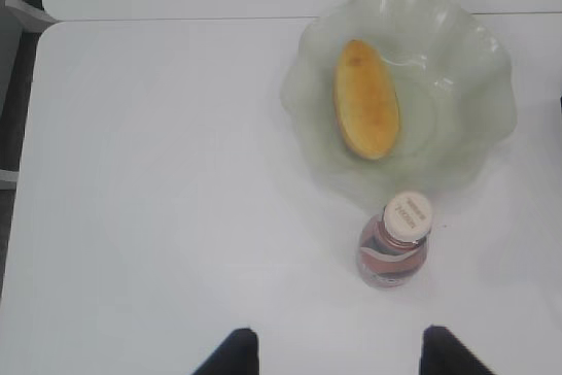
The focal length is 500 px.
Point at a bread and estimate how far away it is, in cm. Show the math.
Location: (364, 92)
Endpoints: (354, 40), (376, 158)
Apparent span = √((376 − 354)² + (158 − 40)²) = 120 px
Physical span ≈ 11.7 cm
Distance from the camera = focal length × physical span / apparent span = 500 × 11.7 / 120 = 48.8 cm
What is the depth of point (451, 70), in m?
0.52
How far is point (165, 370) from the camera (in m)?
0.47
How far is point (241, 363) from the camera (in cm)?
10.0
